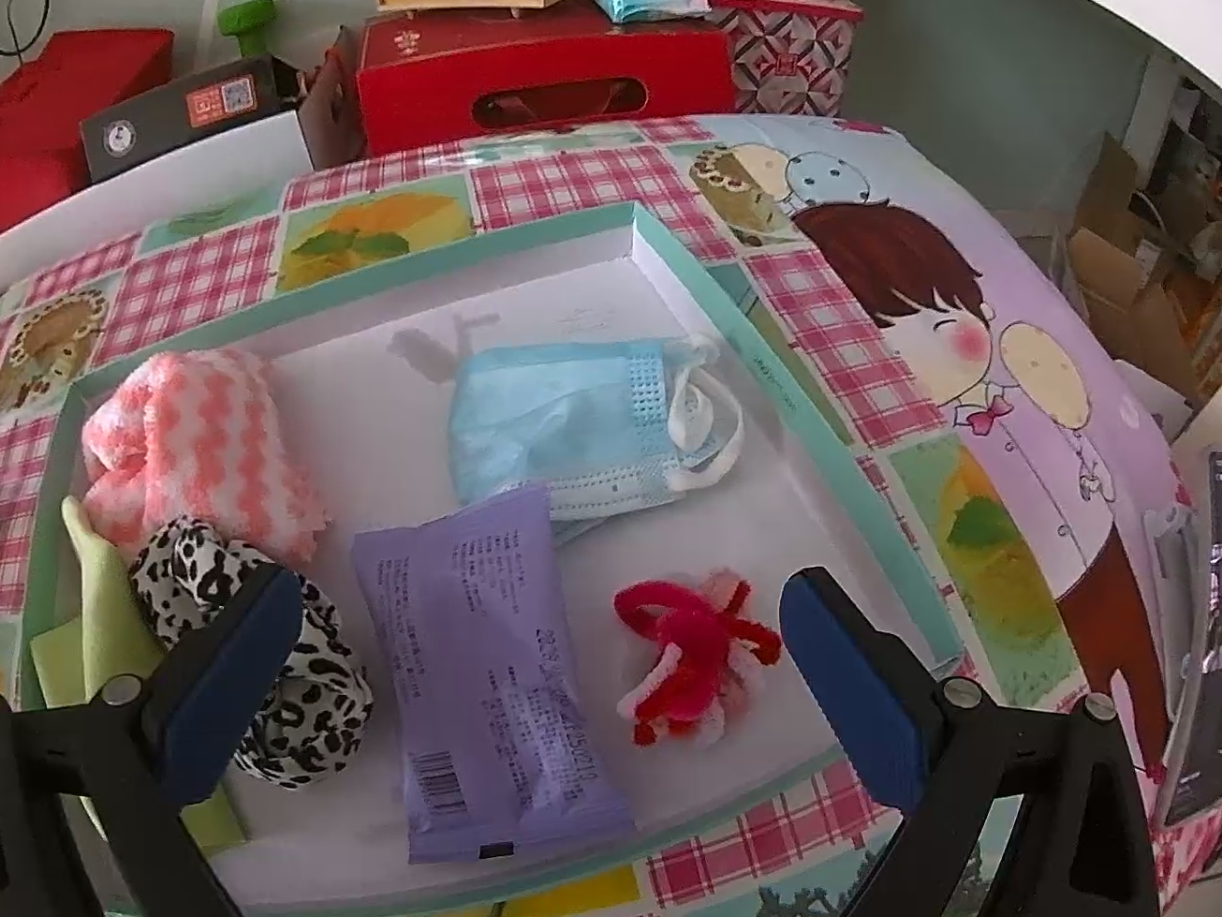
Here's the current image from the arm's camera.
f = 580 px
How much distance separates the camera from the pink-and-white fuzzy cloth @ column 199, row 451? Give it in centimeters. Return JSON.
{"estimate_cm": 15.1}
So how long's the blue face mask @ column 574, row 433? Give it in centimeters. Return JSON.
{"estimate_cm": 9.9}
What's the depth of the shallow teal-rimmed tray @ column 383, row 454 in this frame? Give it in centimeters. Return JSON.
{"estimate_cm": 21.0}
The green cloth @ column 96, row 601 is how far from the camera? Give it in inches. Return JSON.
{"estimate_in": 4.9}
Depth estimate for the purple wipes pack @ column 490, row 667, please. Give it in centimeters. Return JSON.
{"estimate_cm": 14.2}
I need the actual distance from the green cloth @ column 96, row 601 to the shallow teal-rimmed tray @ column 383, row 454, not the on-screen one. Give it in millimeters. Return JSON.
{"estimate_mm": 118}
